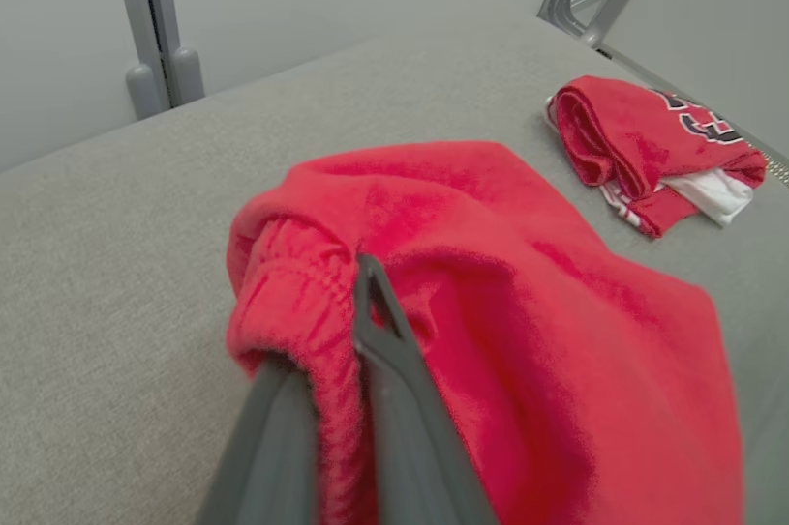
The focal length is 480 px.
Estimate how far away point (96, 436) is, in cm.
25.2
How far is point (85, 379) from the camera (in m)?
0.269
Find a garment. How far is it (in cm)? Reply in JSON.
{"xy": [648, 141], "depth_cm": 41.3}
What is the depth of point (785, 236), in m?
0.432
